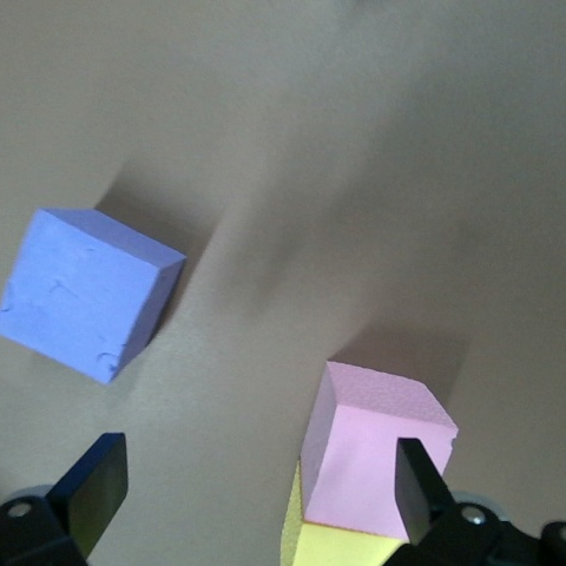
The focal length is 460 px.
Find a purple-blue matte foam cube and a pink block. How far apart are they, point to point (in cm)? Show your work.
Purple-blue matte foam cube: pixel (91, 283), depth ~ 20.4 cm
Pink block: pixel (366, 409), depth ~ 21.5 cm
Offset across the image ~ 13.8 cm
Depth offset = 21.5 - 20.4 = 1.1 cm
Straight-line distance = sqrt(offset across the image**2 + depth offset**2) = sqrt(13.8**2 + 1.1**2) = 13.8 cm
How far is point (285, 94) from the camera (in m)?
0.246
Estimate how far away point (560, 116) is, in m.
0.249
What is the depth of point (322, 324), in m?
0.268
